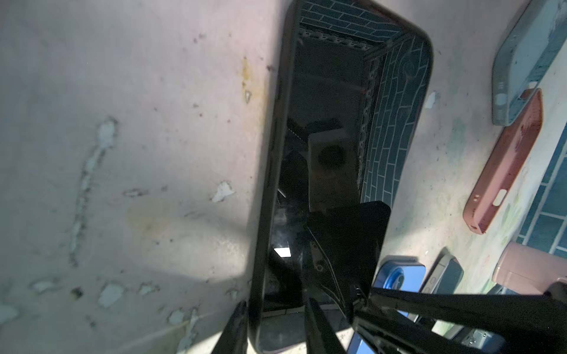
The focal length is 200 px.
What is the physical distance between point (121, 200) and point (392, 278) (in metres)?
0.17

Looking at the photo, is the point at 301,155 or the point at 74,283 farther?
the point at 301,155

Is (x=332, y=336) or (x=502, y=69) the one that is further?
(x=502, y=69)

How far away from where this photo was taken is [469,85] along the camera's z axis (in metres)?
0.15

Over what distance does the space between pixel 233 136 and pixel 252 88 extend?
0.02m

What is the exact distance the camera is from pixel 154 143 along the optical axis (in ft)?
0.20

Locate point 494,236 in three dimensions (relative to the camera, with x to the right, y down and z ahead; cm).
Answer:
(36.0, 6.5, 32.6)

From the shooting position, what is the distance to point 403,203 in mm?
147

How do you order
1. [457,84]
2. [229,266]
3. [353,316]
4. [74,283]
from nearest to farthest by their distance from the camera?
[74,283] → [229,266] → [353,316] → [457,84]

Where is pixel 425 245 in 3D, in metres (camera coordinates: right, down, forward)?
(0.142, 0.046, 0.188)

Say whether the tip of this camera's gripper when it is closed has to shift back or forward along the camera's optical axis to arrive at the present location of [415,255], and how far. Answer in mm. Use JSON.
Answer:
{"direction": "forward", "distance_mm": 88}

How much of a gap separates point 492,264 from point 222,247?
1.795 ft

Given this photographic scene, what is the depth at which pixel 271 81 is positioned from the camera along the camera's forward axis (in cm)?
7.4

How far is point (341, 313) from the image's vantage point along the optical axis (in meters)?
0.11

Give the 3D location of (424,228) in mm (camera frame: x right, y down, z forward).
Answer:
(133, 29, 177)

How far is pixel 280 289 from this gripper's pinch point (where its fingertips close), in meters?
0.009

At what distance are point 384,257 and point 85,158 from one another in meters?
0.18

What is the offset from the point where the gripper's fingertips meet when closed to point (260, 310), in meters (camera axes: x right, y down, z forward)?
(-0.006, 0.002, 0.001)

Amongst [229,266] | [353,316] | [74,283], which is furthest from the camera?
[353,316]

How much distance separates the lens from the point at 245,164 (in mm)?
77

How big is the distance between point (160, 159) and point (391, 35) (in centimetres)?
11.5

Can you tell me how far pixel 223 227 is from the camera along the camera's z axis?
79 millimetres

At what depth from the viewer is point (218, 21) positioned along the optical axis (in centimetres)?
6.1

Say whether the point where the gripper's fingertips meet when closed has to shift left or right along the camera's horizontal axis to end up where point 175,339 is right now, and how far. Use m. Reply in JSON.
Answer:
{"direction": "left", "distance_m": 0.040}

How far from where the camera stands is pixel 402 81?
0.333 feet

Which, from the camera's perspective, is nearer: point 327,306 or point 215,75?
point 215,75

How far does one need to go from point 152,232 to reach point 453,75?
0.20 meters
